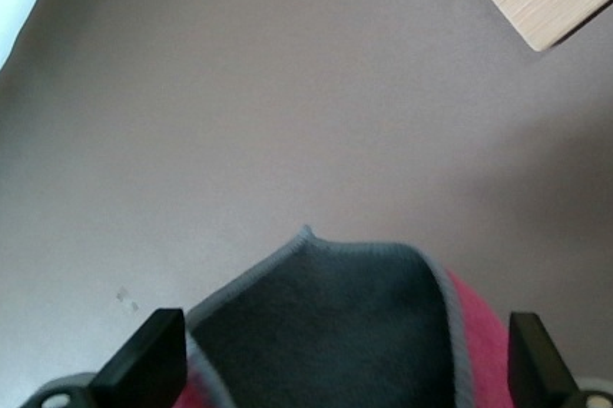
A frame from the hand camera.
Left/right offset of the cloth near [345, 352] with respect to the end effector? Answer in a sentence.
The left/right gap between the gripper fingers and the cloth near [345, 352] measures 0.005 m to the left.
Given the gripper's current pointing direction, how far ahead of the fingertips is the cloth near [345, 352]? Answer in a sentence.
Along where the gripper points, the separation between its tips and the cloth near [345, 352] is 0.036 m.
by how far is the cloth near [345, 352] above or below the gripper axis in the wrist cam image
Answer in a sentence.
For the arm to point straight at the cloth near [345, 352], its up/down shift in the gripper's own frame is 0.029 m down.
